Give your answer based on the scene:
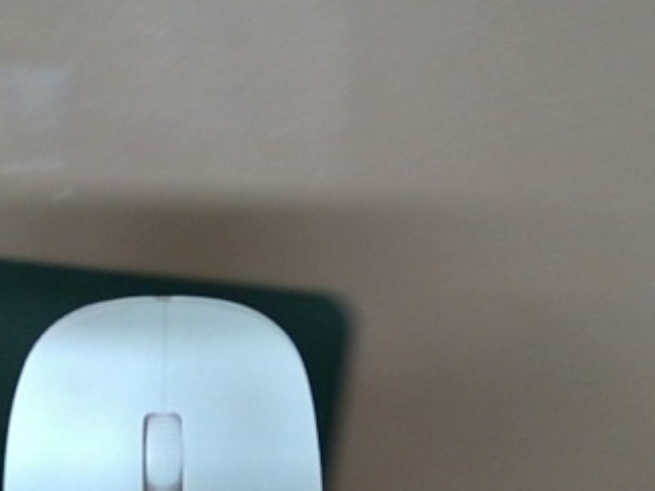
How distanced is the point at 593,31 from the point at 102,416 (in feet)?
0.612

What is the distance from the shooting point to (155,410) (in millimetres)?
140

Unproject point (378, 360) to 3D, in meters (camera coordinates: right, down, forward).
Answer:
(0.015, 0.036, 0.253)

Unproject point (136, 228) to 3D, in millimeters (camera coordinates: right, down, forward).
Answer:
(-58, -5, 234)

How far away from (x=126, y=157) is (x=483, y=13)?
0.114m

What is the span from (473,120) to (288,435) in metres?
0.133

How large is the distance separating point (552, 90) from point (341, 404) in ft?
0.379

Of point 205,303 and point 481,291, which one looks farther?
point 481,291

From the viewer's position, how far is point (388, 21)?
23.7 cm

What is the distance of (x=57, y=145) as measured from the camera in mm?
227

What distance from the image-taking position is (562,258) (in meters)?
0.257

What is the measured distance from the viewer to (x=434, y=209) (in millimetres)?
248

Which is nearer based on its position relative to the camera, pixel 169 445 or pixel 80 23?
pixel 169 445

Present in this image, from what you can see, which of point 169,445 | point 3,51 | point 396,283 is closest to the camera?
point 169,445

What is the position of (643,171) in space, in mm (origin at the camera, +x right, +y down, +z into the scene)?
(96, -22, 257)

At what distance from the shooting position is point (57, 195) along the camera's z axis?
9.01 inches

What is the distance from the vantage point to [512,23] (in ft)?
0.797

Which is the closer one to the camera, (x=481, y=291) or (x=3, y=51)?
(x=3, y=51)

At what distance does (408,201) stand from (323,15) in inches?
2.41

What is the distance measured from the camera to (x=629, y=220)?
25.8 cm

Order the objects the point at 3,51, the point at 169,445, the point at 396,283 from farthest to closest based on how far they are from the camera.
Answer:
the point at 396,283 > the point at 3,51 > the point at 169,445

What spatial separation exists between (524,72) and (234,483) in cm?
16.0

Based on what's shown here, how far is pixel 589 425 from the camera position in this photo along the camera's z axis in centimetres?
26.7
